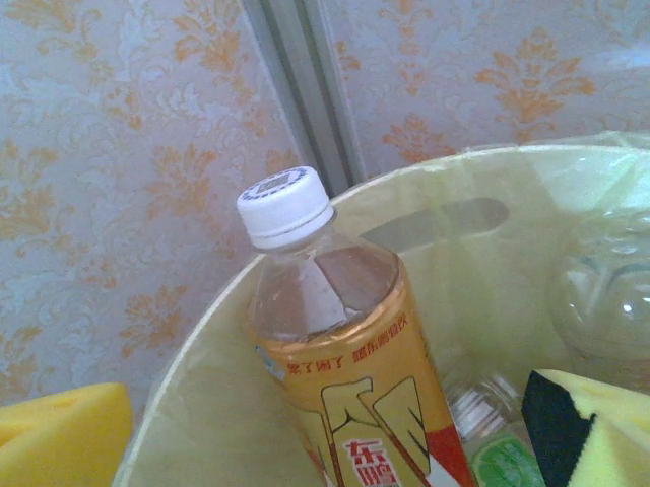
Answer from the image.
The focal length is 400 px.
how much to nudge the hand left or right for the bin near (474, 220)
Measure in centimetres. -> 7.2 right
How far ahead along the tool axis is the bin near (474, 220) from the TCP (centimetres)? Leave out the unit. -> 11.2
